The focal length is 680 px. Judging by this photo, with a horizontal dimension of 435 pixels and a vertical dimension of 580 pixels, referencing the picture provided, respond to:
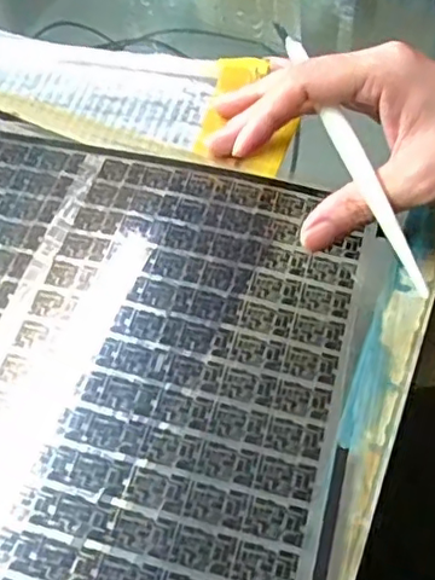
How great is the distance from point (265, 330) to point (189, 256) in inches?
1.93

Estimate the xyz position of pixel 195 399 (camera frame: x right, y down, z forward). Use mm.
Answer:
(-8, 41, 272)

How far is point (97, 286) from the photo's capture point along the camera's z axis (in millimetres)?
299

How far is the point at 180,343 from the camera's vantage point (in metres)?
0.283

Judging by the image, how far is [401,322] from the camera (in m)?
0.287

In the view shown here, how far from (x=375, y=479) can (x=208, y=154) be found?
0.167m

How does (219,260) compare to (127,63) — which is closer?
(219,260)

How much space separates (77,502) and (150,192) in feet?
0.453

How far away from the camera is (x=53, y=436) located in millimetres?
269

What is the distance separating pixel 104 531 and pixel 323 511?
0.252 ft

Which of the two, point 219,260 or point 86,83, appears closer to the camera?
point 219,260

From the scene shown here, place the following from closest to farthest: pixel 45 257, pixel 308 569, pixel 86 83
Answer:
pixel 308 569 → pixel 45 257 → pixel 86 83

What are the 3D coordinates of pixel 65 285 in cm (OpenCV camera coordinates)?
(-6.4, -0.3, 30.1)

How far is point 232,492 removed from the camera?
255 millimetres

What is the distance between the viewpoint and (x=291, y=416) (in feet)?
0.874

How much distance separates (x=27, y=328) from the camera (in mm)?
292

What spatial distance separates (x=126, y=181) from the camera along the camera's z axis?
32.7cm

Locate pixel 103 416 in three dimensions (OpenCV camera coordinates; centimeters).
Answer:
(-4.2, 4.7, 27.1)

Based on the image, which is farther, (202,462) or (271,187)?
(271,187)

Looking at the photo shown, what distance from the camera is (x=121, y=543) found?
250mm

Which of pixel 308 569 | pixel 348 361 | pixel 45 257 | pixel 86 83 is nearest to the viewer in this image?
pixel 308 569

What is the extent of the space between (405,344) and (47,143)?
0.662 feet

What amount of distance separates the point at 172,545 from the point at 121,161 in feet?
0.580
